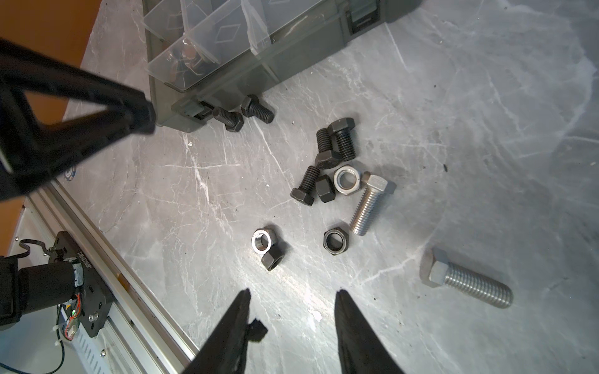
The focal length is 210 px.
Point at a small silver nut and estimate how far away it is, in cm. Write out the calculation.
Pixel: (265, 239)
Edge pixels: (253, 249), (272, 230)
Apparent size = √((272 − 253)² + (249 − 230)²) = 27 px
Real size ≈ 2.8 cm
Distance = focal length × real size / apparent size = 210 × 2.8 / 27 = 21.8 cm
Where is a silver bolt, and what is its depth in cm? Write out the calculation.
Pixel: (379, 186)
Edge pixels: (356, 234), (380, 177)
Apparent size = √((380 − 356)² + (234 − 177)²) = 62 px
Real size ≈ 4.9 cm
Distance = focal length × real size / apparent size = 210 × 4.9 / 62 = 16.6 cm
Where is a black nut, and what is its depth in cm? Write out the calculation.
Pixel: (325, 189)
Edge pixels: (320, 176), (330, 200)
Apparent size = √((330 − 320)² + (200 − 176)²) = 26 px
Real size ≈ 2.2 cm
Distance = focal length × real size / apparent size = 210 × 2.2 / 26 = 17.8 cm
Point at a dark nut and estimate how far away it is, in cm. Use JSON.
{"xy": [333, 248], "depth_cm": 18.9}
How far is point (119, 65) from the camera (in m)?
0.385
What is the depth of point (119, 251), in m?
0.329
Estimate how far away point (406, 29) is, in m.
0.189
